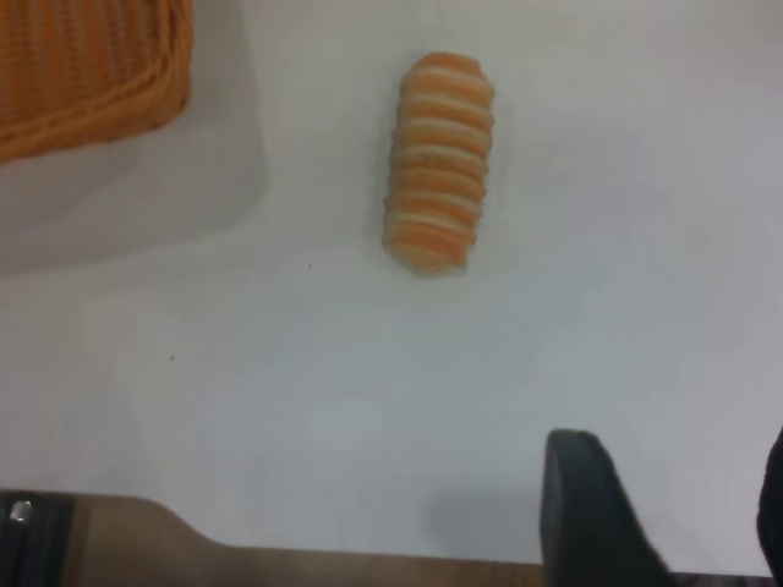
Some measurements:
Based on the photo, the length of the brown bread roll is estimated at 14.3cm.
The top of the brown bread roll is 4.2cm above the table.
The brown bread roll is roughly 5.9cm across.
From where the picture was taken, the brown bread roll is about 45.9cm away.
